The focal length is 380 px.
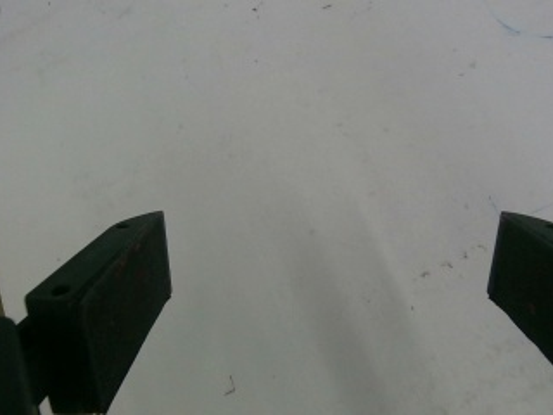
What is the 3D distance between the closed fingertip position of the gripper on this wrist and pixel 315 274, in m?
0.076

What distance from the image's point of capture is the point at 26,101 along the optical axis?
0.753ft

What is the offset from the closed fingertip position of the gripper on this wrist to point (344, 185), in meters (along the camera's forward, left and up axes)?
(0.076, -0.021, 0.017)

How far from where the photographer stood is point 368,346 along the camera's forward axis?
17.2 cm

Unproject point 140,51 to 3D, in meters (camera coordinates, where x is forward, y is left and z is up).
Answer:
(0.223, 0.079, 0.092)

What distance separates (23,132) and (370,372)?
0.764 ft

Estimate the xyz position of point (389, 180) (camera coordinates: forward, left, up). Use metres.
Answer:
(0.185, -0.057, 0.013)

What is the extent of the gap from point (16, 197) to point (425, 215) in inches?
8.80

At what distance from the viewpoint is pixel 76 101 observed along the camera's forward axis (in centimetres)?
22.4

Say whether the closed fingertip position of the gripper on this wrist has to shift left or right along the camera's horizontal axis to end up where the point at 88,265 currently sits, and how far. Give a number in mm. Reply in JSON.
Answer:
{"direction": "left", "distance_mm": 49}

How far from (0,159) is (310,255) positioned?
18.9 cm

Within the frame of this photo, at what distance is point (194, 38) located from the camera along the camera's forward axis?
0.720 feet

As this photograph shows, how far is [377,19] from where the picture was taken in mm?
203

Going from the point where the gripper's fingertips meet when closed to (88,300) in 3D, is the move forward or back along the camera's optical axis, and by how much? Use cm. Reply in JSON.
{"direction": "back", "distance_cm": 4.8}

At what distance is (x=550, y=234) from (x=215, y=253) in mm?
147

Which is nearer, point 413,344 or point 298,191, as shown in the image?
point 413,344

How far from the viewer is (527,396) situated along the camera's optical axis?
157 mm

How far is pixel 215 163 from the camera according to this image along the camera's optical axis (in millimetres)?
202

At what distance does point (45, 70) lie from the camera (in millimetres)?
232

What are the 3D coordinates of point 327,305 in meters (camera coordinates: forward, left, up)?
(0.179, -0.025, -0.047)

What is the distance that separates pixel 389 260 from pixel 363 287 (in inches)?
0.72

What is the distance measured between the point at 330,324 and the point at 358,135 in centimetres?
9.5

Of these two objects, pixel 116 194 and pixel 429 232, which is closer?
pixel 429 232

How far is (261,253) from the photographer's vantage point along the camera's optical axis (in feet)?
0.620
